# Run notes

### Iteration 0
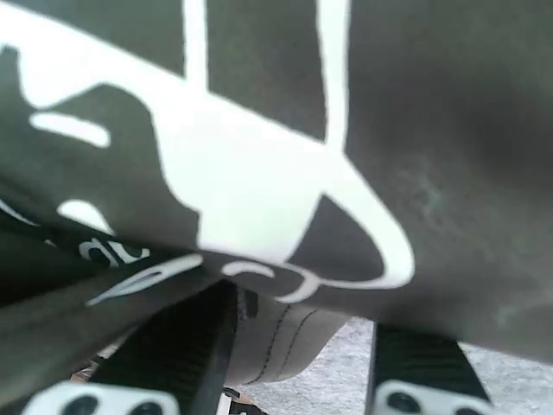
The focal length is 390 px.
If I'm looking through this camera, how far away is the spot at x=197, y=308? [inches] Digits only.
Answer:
4.2
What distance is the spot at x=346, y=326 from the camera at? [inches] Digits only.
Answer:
6.0
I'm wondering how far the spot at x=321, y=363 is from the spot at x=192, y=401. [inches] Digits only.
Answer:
4.8
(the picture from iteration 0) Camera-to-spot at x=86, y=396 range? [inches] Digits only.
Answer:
2.8
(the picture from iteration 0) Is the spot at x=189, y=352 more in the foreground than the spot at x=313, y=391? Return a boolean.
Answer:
true

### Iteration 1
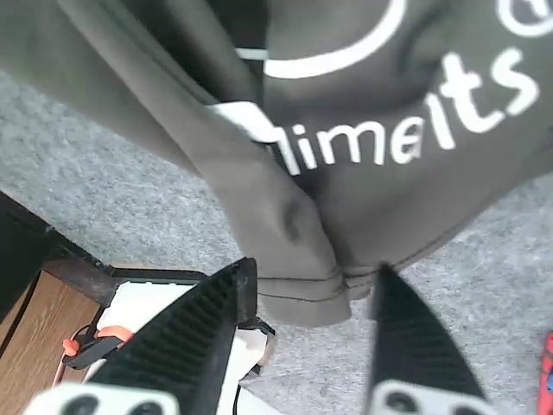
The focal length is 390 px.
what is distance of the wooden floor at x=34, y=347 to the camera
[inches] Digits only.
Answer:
13.0

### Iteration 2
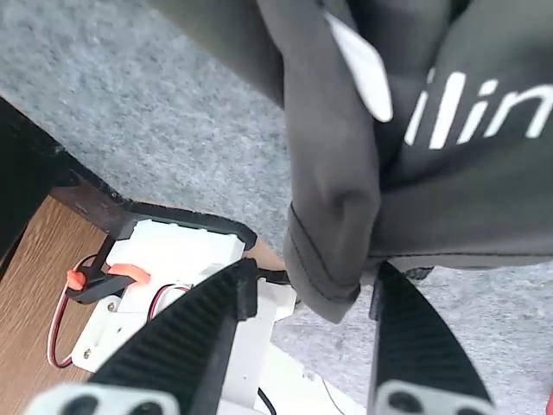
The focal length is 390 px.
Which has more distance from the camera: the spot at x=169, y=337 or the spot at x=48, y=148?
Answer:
spot at x=48, y=148
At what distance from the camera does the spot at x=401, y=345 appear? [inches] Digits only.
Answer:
3.6

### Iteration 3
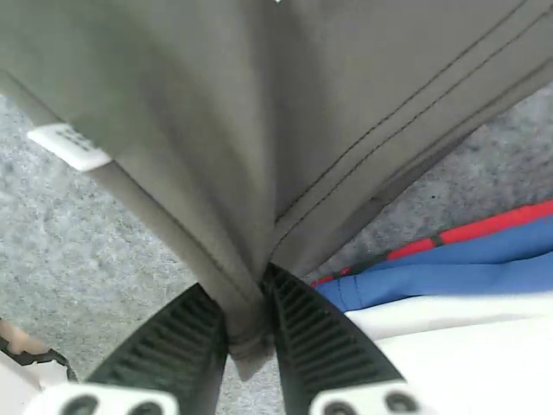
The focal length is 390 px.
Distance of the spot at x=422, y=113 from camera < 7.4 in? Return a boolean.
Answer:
true
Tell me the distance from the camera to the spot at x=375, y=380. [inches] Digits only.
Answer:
3.2
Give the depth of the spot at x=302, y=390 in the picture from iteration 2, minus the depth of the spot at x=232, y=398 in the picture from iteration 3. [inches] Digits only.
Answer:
6.4

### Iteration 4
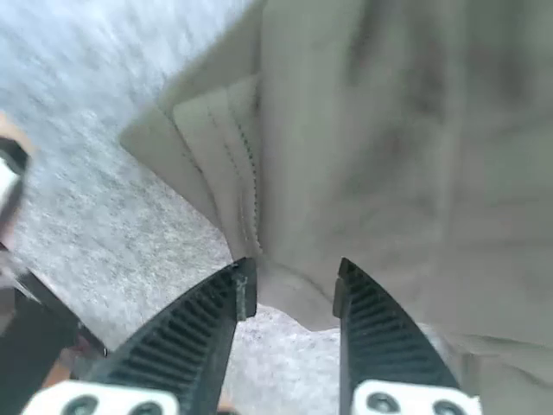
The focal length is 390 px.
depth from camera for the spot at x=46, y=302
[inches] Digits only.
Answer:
8.1
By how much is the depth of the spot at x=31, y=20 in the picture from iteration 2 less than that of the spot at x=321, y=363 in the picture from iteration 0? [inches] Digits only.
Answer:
2.7
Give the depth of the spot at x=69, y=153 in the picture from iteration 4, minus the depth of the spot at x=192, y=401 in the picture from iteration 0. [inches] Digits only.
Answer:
2.6
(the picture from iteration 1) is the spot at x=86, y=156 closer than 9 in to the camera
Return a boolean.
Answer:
true
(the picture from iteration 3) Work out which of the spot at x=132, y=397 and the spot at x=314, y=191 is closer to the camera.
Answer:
spot at x=132, y=397
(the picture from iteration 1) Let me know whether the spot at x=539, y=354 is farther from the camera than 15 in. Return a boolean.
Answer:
false
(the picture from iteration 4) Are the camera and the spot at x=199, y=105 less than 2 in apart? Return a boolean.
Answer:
false
